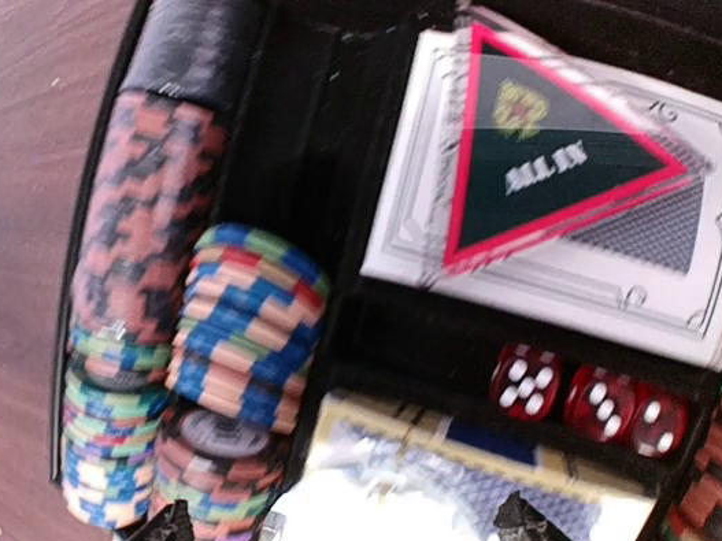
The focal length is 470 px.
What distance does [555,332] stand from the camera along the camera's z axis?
0.104 meters

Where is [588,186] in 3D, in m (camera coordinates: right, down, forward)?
(0.049, -0.018, 0.091)

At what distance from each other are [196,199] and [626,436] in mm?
132

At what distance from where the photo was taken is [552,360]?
107 mm

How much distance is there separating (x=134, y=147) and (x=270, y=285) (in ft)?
0.179

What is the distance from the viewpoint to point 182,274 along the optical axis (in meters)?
0.126

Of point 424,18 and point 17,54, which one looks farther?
point 17,54

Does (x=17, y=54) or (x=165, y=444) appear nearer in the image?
(x=165, y=444)

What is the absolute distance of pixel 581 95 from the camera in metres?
0.091

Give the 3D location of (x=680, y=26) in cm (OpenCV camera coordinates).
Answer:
(7.2, -5.4, 7.7)

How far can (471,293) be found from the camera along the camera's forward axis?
0.339 feet

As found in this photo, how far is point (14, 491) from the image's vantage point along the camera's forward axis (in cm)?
20.7

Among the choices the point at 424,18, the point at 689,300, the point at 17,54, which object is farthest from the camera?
the point at 17,54

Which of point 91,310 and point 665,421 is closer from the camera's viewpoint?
point 665,421

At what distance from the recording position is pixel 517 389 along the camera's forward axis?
10.9 centimetres

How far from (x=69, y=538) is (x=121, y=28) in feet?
0.875

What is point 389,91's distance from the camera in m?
0.115

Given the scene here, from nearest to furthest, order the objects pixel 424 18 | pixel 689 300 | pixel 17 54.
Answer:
pixel 689 300 → pixel 424 18 → pixel 17 54

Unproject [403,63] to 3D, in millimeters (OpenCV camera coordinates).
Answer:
(12, -54, 114)

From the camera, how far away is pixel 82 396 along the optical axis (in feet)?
0.394

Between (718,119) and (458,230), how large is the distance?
2.83 inches

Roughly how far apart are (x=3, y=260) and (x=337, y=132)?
201 millimetres

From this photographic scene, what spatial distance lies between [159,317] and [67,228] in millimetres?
102
